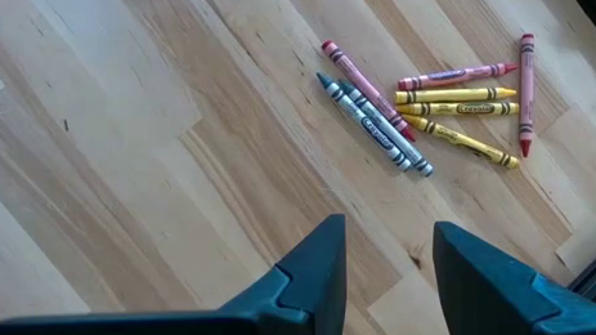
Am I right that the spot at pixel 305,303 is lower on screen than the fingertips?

yes

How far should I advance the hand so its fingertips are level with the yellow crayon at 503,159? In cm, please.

18.9 cm

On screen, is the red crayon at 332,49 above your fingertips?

yes

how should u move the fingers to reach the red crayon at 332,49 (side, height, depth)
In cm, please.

left by 3.1 cm, then up by 2.9 cm, then forward by 19.9 cm

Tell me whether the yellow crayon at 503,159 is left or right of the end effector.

right

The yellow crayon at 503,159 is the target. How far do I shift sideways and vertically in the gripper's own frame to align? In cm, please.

right by 9.2 cm, then down by 4.7 cm

